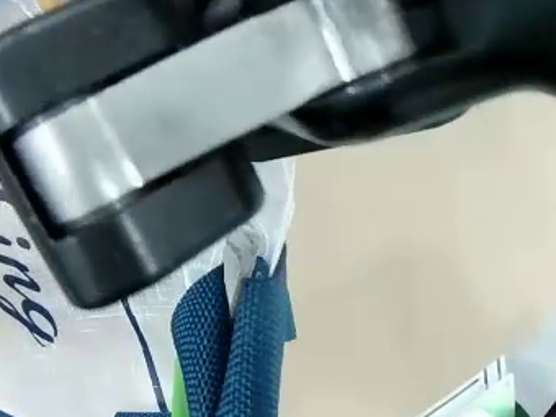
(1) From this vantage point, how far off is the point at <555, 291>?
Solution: Around 629 millimeters
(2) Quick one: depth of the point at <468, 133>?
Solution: Around 523 millimeters
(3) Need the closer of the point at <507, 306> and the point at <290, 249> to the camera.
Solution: The point at <290, 249>
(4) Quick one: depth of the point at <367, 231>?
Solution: Around 478 millimeters
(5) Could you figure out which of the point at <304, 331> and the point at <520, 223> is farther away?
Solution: The point at <520, 223>
